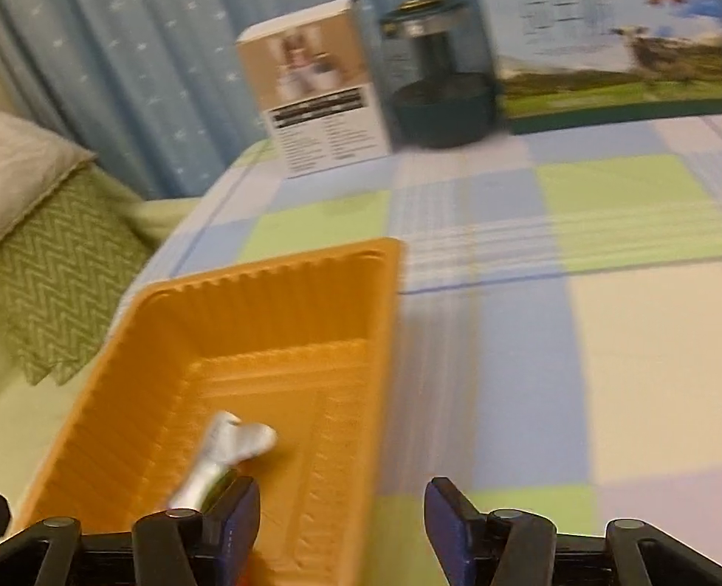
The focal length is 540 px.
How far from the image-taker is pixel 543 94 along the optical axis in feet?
1.836

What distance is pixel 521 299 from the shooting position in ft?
1.249

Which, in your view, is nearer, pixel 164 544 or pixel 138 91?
pixel 164 544

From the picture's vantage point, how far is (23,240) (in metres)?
1.048

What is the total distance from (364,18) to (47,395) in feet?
3.276

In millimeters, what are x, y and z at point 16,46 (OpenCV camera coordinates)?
(-925, -710, 1195)

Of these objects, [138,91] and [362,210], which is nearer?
[362,210]

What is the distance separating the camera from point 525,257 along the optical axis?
41.6cm

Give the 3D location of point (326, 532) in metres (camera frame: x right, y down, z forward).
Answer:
(-0.018, 0.128, 0.278)

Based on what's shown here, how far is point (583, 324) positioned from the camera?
0.343 meters

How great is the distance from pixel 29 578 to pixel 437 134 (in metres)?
0.593

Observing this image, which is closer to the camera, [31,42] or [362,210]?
[362,210]

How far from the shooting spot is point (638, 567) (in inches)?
2.68

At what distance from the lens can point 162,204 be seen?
1274mm

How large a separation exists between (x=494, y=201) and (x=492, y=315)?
15.3 centimetres

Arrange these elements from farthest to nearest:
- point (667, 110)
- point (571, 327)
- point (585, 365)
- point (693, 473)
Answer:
point (667, 110), point (571, 327), point (585, 365), point (693, 473)

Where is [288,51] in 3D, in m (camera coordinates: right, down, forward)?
(-0.078, -0.272, 0.574)

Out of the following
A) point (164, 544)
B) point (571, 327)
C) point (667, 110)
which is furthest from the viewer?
point (667, 110)

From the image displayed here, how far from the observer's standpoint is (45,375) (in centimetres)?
113.2

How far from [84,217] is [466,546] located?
127.0cm

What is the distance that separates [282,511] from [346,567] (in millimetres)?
114

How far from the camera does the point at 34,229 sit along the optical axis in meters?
1.068

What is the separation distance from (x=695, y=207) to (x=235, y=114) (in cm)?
97.2
